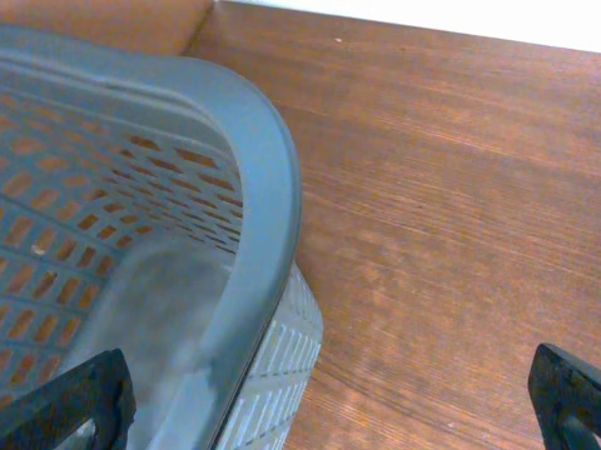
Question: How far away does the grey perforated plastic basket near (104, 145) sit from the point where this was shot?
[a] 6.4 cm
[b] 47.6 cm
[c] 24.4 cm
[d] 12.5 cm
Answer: c

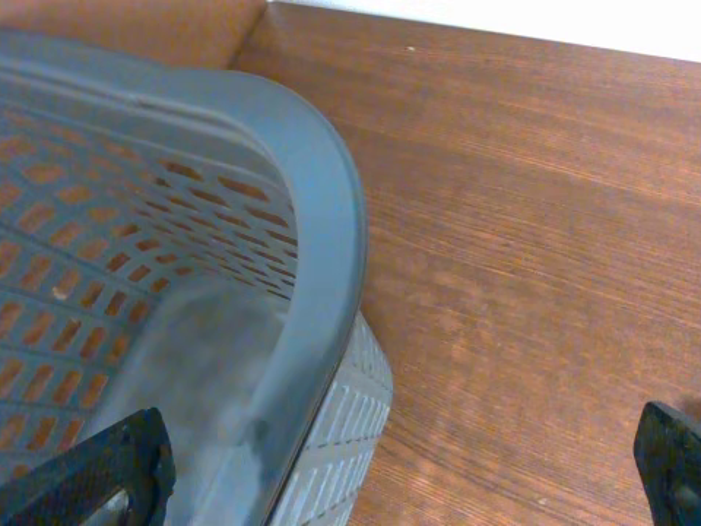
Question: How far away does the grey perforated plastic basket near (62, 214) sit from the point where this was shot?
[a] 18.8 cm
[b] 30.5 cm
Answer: b

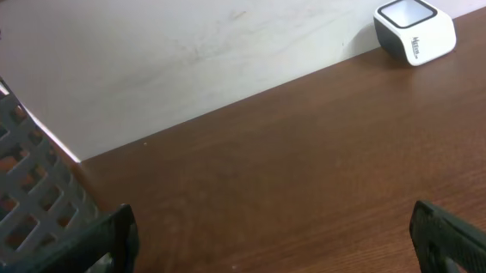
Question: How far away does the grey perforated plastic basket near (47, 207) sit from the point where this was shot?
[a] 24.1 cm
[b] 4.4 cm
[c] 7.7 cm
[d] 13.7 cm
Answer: a

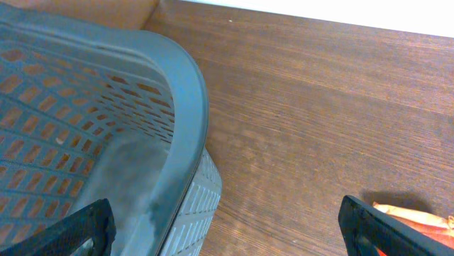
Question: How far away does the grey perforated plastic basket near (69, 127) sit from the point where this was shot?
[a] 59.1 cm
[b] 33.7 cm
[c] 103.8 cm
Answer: b

